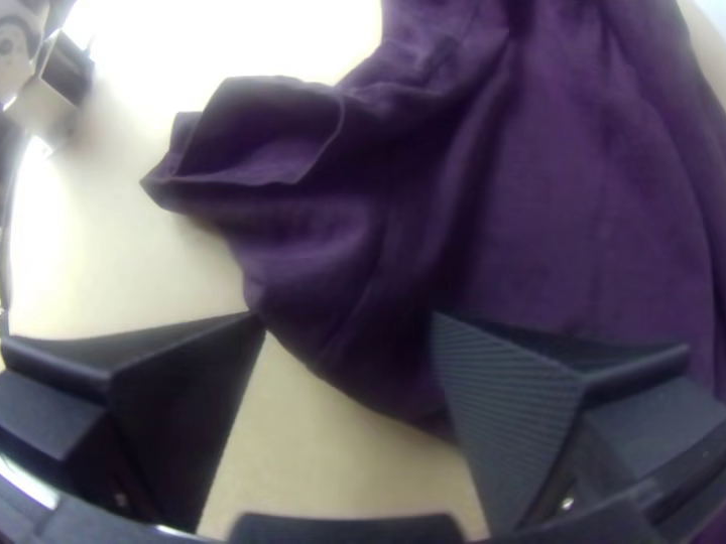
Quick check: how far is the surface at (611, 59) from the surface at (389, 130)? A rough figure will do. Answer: 15 centimeters
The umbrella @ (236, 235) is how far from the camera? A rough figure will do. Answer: not in this picture
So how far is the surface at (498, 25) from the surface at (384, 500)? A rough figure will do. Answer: 24 centimeters
